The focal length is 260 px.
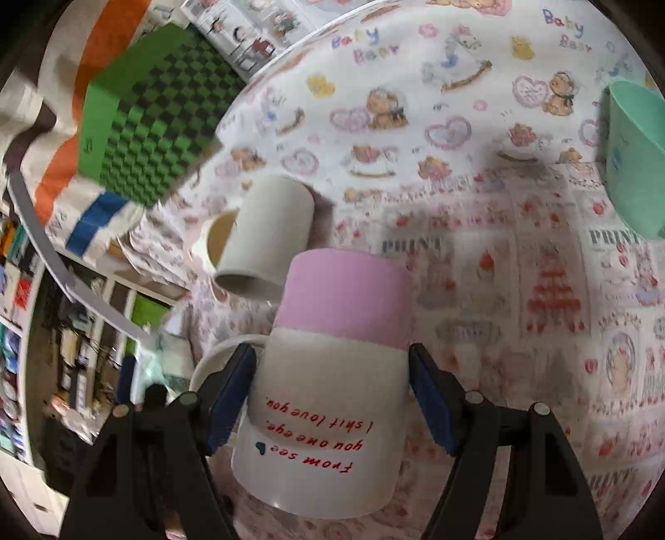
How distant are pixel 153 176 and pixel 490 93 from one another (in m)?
0.30

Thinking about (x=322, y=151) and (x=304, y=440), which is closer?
(x=304, y=440)

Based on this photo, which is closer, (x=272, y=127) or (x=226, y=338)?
(x=272, y=127)

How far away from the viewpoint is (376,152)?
7.24 inches

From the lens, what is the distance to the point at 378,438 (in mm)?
78

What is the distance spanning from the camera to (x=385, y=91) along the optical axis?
126 mm

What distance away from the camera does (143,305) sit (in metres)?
1.12

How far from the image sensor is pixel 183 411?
64 millimetres

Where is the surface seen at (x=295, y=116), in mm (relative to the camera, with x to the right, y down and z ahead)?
(-26, -119, 156)

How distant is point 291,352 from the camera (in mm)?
88

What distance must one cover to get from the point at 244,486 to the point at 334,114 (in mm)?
216

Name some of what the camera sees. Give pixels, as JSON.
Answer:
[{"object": "mint green cup", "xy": [636, 158]}]

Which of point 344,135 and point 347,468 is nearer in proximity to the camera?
point 347,468

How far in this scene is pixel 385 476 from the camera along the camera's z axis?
0.07m

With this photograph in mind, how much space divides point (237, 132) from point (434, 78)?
0.15 meters

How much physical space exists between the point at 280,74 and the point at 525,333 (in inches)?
9.02

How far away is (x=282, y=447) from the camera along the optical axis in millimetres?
72

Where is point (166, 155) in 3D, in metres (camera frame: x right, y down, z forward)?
(-0.147, -0.112, 0.174)
